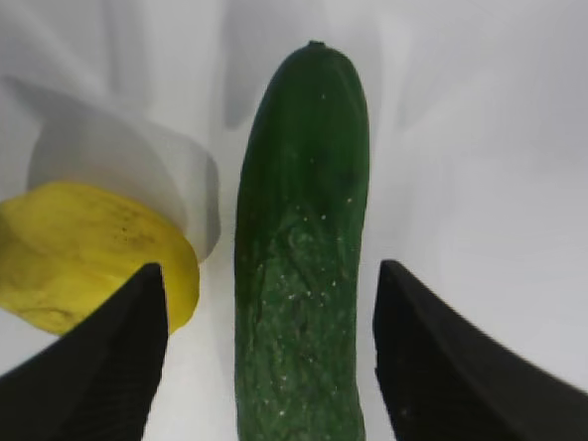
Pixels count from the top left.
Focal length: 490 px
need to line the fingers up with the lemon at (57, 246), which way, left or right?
left

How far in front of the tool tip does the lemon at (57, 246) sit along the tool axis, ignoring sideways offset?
around 38mm

